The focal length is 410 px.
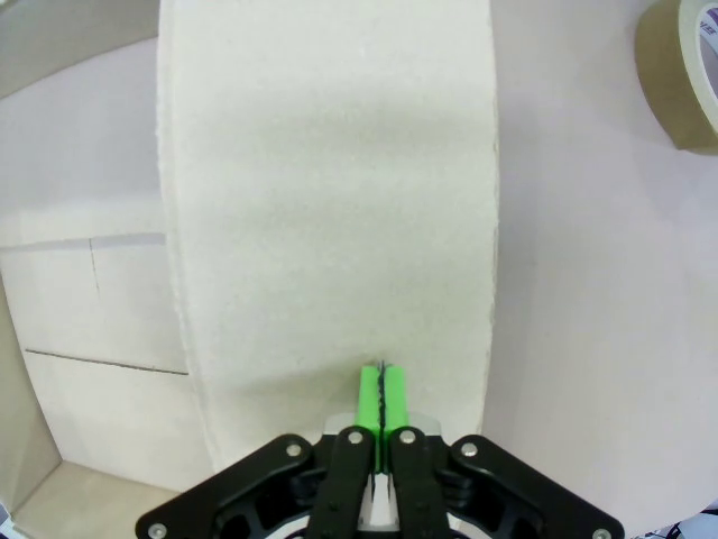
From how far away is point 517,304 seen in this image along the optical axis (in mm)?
224

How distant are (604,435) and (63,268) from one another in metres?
0.421

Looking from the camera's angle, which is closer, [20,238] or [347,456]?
[347,456]

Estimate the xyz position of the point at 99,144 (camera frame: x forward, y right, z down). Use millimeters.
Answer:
(211, -169, -87)

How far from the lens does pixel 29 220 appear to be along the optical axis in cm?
22.7

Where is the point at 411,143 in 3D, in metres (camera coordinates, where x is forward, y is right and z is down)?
(0.114, 0.015, -0.040)

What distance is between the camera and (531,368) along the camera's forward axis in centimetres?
23.4

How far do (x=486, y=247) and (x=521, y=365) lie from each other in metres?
0.142

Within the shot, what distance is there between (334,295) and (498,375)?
155 mm

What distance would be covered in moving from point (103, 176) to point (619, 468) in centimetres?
44.3

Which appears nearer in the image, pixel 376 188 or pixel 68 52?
pixel 376 188

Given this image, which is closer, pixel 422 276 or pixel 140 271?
pixel 422 276

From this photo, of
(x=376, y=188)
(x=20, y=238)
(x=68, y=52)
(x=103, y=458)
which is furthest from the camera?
(x=103, y=458)

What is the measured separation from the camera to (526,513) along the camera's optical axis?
0.241 feet

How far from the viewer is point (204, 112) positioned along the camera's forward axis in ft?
0.359

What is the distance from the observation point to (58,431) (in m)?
0.282

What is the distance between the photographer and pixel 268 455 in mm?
93

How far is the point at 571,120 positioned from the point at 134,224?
270 millimetres

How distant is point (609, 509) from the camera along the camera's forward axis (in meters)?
0.268

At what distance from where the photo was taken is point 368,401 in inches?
4.61

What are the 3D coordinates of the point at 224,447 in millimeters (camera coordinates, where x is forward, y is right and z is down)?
(144, -54, 67)

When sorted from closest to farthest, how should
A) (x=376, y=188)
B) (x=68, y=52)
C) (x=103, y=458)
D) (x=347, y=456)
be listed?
(x=347, y=456) < (x=376, y=188) < (x=68, y=52) < (x=103, y=458)

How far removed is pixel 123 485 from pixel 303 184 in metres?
0.333
